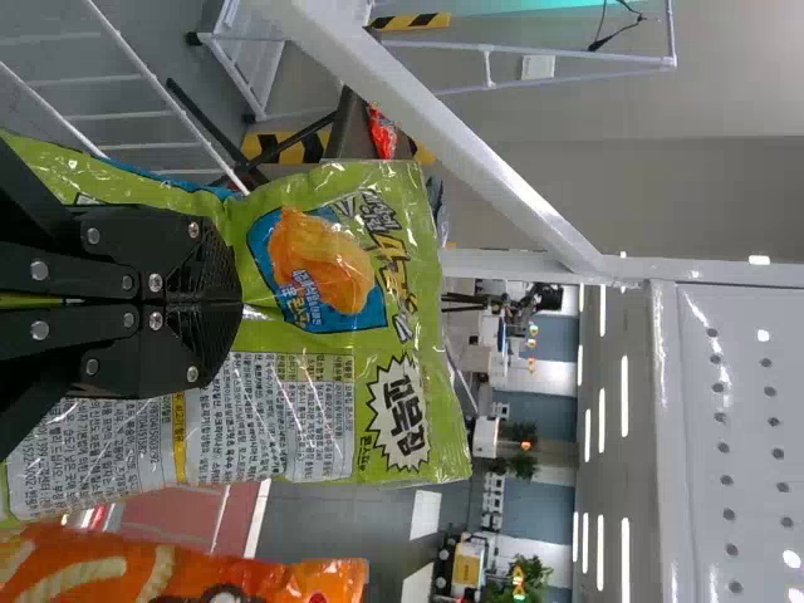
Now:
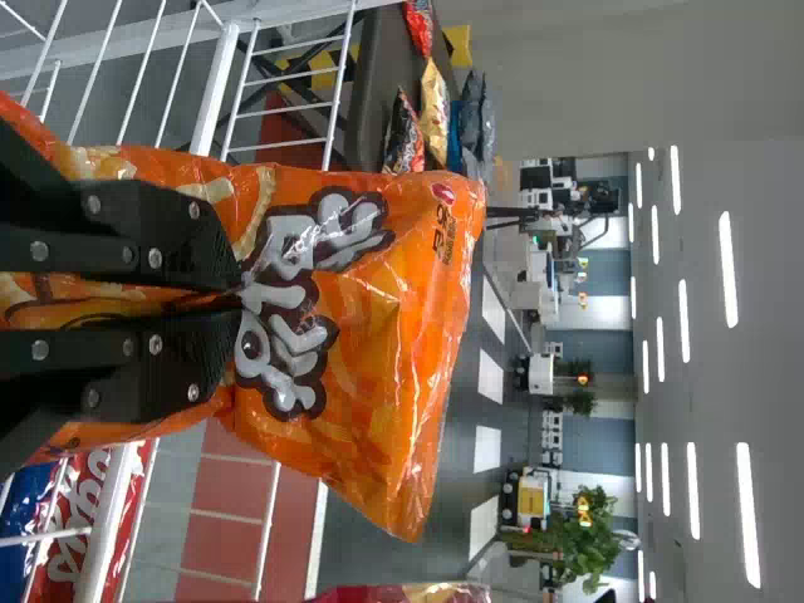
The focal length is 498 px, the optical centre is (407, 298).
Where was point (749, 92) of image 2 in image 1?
[680, 217]
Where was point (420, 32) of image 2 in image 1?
[383, 143]
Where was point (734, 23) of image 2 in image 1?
[667, 160]
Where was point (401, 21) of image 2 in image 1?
[366, 134]
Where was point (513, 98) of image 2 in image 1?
[470, 195]
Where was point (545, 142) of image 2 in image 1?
[498, 236]
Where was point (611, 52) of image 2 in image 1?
[561, 168]
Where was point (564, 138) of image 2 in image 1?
[516, 235]
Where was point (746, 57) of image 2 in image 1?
[678, 189]
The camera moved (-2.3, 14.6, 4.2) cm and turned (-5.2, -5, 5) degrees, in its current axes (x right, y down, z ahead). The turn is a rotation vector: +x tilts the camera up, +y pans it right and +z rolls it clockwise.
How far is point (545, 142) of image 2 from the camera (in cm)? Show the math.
Match in image 1: (498, 236)
Lens distortion: small
With the camera's turn undone = (498, 236) rotated by (5.2, 5, -5) degrees = (538, 178)
Disparity in y = 178 - 142 = 36 px
Pixels from centre = 178 - 298 = -120 px
Depth = (focal length * move down - pixels from centre * move ahead) / disparity = (498 * 14.6 - (-120) * 4.2) / 36 = (7270.8 - (-504)) / 36 = 7774.8 / 36 = 216.0 cm
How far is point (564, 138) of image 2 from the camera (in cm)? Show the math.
Match in image 1: (516, 235)
Lens distortion: small
With the camera's turn undone = (516, 235) rotated by (5.2, 5, -5) degrees = (557, 175)
Disparity in y = 175 - 138 = 37 px
Pixels from centre = 175 - 298 = -123 px
Depth = (focal length * move down - pixels from centre * move ahead) / disparity = (498 * 14.6 - (-123) * 4.2) / 37 = (7270.8 - (-516.6)) / 37 = 7787.4 / 37 = 210.5 cm
